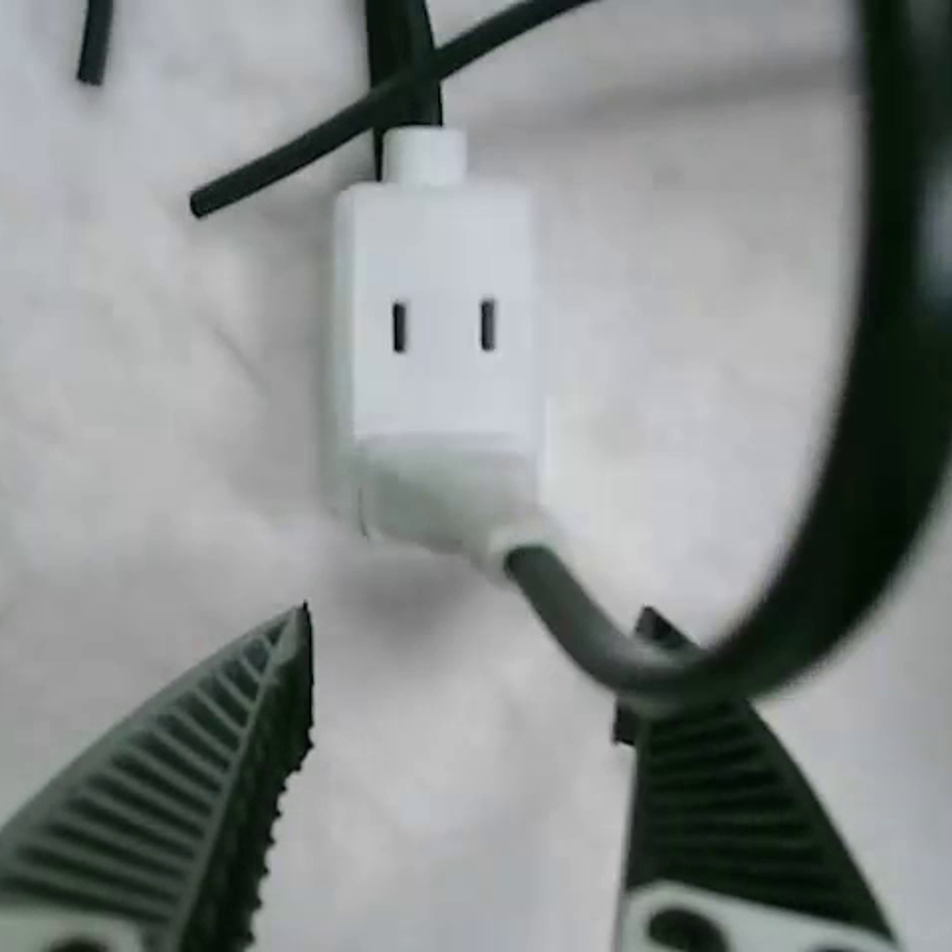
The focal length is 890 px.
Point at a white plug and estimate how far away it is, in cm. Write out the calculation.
Position in the image: (435, 407)
Edges: (329, 356), (537, 345)
Size in pixels = √((537 - 329)² + (356 - 345)²) = 208 px
True size ≈ 3.2 cm
Distance from the camera = focal length · true size / size in pixels = 890 · 3.2 / 208 = 13.7 cm
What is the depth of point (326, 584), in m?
0.156
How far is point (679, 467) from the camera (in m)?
0.146
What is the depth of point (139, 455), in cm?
15.2
